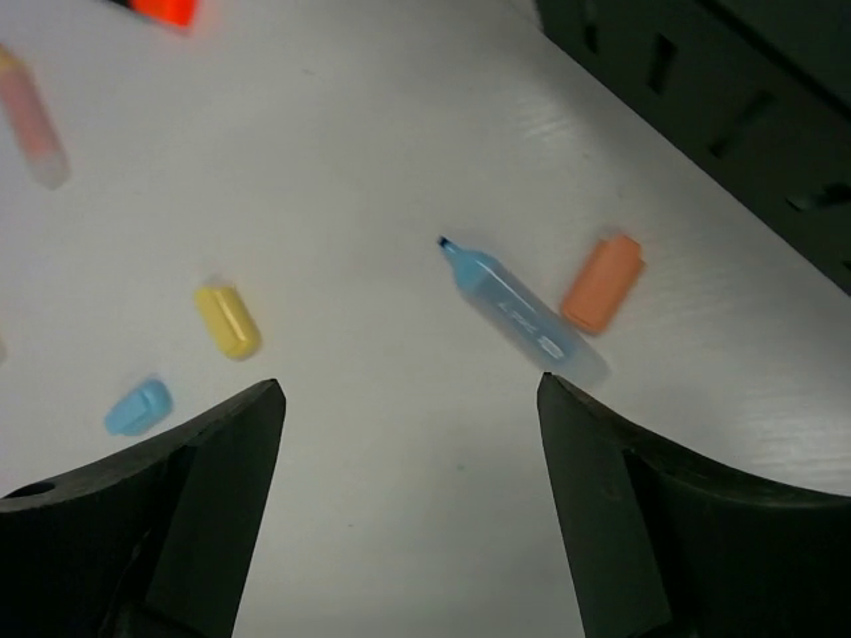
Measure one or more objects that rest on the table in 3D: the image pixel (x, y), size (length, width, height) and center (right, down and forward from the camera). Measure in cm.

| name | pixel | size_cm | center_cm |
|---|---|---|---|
| yellow marker cap | [228, 320] | [4.6, 2.0, 1.7] | [-11.4, 0.1, 30.8] |

